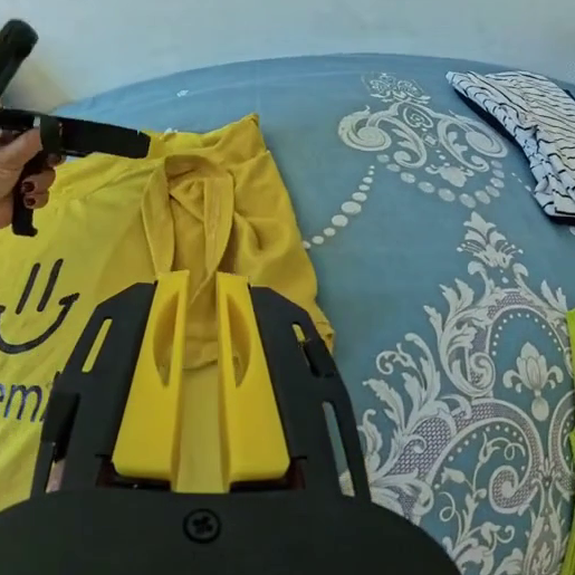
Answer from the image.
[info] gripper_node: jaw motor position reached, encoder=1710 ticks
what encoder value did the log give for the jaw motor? 1710 ticks
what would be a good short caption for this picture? sorting laundry on a bed with grippers
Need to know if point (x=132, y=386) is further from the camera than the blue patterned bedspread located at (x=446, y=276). No
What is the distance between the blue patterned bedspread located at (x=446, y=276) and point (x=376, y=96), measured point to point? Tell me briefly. They're about 14 inches apart.
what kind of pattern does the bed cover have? it has pale ornate scrolls, leaves and flowers on a blue background.
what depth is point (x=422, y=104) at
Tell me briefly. Looks like 18 inches.
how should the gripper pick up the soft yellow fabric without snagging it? pinch a fold gently, lift slowly
